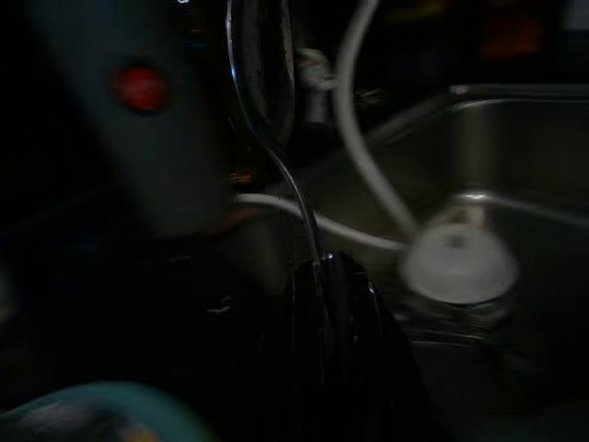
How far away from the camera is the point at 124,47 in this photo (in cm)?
31.3

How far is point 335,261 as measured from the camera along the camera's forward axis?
98mm

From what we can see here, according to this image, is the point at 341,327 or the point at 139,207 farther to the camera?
the point at 139,207

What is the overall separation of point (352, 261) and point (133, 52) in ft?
1.00

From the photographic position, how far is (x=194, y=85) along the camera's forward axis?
13.81 inches

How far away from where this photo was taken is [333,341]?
7.4 cm

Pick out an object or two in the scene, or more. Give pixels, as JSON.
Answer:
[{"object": "spoon", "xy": [262, 87]}]

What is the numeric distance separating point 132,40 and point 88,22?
3.4 centimetres

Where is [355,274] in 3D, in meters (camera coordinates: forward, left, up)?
(0.092, -0.015, -0.015)

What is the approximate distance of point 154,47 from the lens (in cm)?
32.2

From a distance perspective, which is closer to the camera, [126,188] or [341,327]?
[341,327]

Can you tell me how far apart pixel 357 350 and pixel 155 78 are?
0.33 m

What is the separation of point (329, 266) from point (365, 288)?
0.52 inches

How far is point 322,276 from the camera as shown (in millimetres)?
92

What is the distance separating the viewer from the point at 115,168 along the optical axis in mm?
381

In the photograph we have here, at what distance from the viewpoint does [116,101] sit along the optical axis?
331 mm

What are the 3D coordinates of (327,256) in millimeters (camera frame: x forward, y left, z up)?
(104, -9, -11)
